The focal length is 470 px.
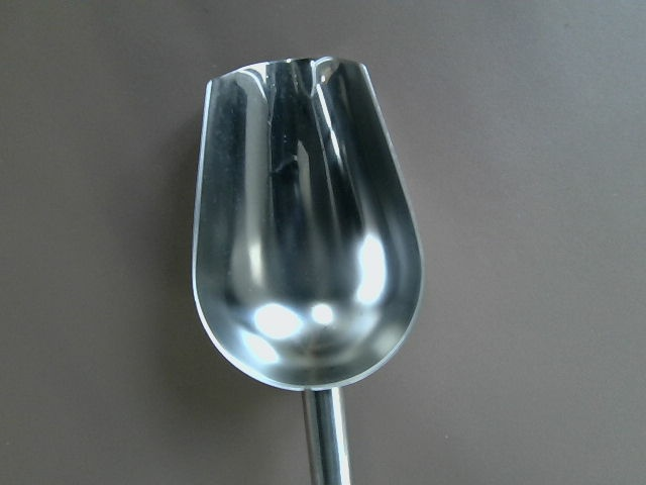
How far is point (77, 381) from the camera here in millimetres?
254

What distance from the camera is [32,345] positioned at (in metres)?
0.252

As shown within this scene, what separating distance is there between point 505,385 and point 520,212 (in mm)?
90

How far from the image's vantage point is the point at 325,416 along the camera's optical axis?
0.672 feet

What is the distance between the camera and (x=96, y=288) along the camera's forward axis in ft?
0.808

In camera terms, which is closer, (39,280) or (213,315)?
(213,315)

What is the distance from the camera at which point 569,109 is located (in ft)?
0.730

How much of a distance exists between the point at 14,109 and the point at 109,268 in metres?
0.092

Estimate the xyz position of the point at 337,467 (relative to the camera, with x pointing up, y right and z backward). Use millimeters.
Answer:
(-100, 6, -207)

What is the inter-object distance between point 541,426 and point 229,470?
0.170 m

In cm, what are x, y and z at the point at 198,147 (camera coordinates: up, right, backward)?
(4.7, -6.3, -23.3)

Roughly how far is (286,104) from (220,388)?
0.152 m

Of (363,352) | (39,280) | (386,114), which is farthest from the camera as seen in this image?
(39,280)

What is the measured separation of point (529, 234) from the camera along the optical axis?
9.12 inches

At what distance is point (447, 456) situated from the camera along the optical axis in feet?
0.821

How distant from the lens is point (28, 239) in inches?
9.61

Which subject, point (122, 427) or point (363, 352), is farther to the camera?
point (122, 427)

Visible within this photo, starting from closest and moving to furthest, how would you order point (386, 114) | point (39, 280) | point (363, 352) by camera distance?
1. point (363, 352)
2. point (386, 114)
3. point (39, 280)

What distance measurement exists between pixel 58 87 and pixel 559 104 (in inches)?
9.67

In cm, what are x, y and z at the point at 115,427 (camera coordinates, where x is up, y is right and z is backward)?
(-10.3, -11.5, -25.7)

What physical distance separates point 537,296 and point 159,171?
0.201 metres

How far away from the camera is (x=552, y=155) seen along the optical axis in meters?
0.226
